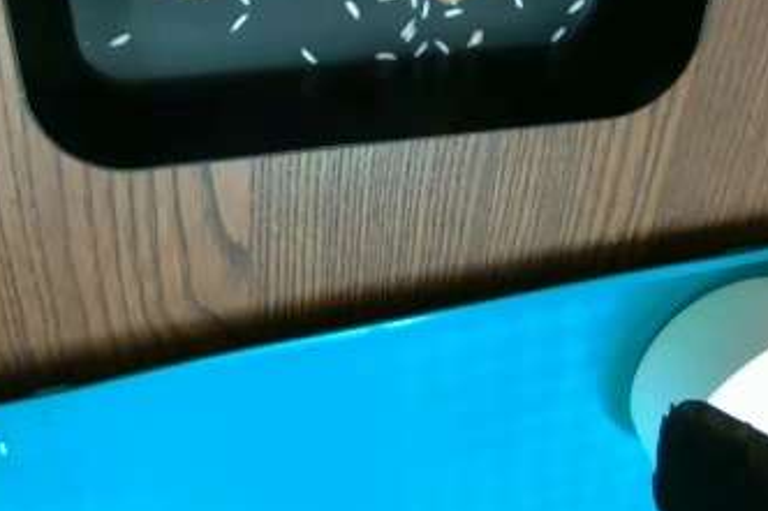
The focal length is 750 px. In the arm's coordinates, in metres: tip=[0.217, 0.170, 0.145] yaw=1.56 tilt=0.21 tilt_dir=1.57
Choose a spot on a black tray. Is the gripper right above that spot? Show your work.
Black tray: pixel (204, 93)
Going straight down, the gripper lands at: (196, 60)
Offset right in the image ≈ 0.002 m
Offset up in the image ≈ -0.010 m
Image right, in the arm's axes = (cos(yaw), sin(yaw)) = (cos(1.56), sin(1.56)) = (0.011, 1.000)
Image up, in the arm's axes = (-sin(yaw), cos(yaw)) = (-1.000, 0.011)
Move = offset right · image right + offset up · image up = 0.002 · (0.011, 1.000) + (-0.010) · (-1.000, 0.011) = (0.010, 0.002) m
Goal = tip + move = (0.217, 0.170) + (0.010, 0.002) = (0.227, 0.172) m
Length of the move = √(0.010² + 0.002²) = 0.010 m
Lined up (within 0.02 m)? 0.010 < 0.02, so yes
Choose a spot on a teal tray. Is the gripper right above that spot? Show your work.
Teal tray: pixel (410, 447)
Going straight down, the gripper lands at: (196, 60)
Offset right in the image ≈ 0.082 m
Offset up in the image ≈ -0.179 m
Image right, in the arm's axes = (cos(yaw), sin(yaw)) = (cos(1.56), sin(1.56)) = (0.011, 1.000)
Image up, in the arm's axes = (-sin(yaw), cos(yaw)) = (-1.000, 0.011)
Move = offset right · image right + offset up · image up = 0.082 · (0.011, 1.000) + (-0.179) · (-1.000, 0.011) = (0.180, 0.080) m
Goal = tip + move = (0.217, 0.170) + (0.180, 0.080) = (0.397, 0.250) m
Length of the move = √(0.180² + 0.080²) = 0.197 m
Lined up (within 0.02 m)? 0.197 ≥ 0.02, so no
